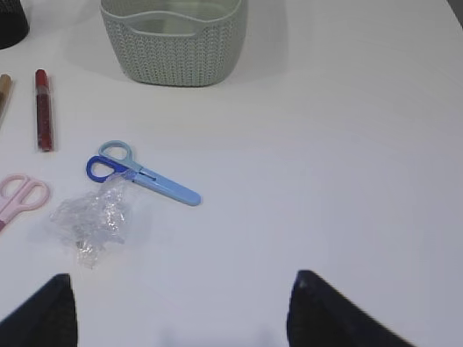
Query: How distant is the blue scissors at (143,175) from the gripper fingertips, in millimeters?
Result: 305
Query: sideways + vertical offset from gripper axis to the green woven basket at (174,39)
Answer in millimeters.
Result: 2 right, 34 up
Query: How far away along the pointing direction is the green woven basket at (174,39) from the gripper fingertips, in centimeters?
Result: 36.8
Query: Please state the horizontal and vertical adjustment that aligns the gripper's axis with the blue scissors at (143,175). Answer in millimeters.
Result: 31 left, 84 down
